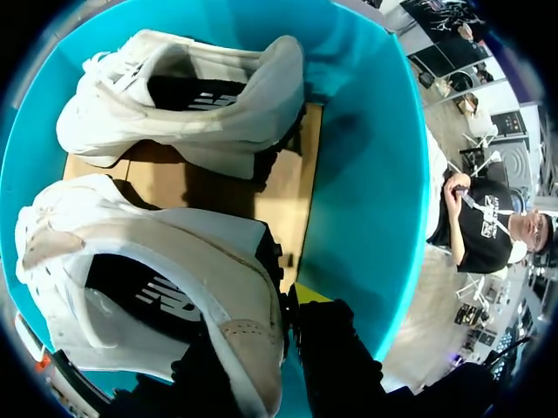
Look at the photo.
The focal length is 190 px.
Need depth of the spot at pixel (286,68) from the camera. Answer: 7.1 cm
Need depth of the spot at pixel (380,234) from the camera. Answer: 9.3 cm
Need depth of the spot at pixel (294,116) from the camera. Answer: 10.7 cm
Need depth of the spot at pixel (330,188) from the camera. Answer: 16.0 cm
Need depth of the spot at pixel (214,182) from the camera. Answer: 17.6 cm
